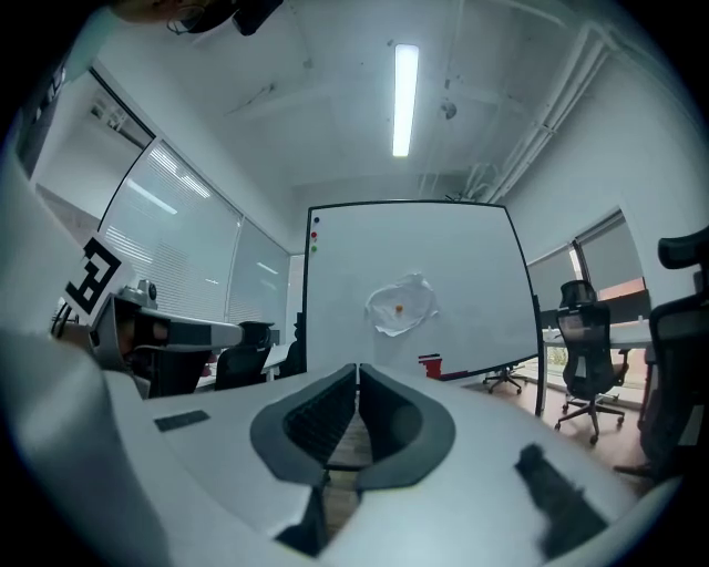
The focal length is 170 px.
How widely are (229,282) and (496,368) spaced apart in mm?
2326

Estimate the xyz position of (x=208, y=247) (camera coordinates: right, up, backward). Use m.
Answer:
(-1.487, 0.354, -1.336)

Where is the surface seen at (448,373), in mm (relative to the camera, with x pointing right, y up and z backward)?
(390, -392, -615)

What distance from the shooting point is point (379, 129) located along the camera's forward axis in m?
1.92

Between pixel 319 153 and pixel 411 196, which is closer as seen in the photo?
pixel 319 153

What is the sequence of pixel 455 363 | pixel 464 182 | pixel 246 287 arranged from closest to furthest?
1. pixel 455 363
2. pixel 246 287
3. pixel 464 182

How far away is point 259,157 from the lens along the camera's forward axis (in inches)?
78.70

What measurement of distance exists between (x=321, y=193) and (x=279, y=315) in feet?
7.89

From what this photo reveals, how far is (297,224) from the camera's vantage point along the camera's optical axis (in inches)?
117.75

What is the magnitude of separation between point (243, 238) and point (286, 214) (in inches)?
49.96

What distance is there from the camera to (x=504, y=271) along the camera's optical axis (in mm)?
704

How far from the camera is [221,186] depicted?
1416 millimetres

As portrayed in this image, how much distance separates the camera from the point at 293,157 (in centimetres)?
231.8

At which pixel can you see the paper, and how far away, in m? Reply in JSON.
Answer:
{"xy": [400, 303], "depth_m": 0.705}

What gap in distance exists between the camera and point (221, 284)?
1479mm

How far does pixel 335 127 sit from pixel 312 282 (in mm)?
2511

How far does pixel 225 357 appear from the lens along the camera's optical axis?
0.68m

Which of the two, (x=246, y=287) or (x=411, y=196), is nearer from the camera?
(x=246, y=287)
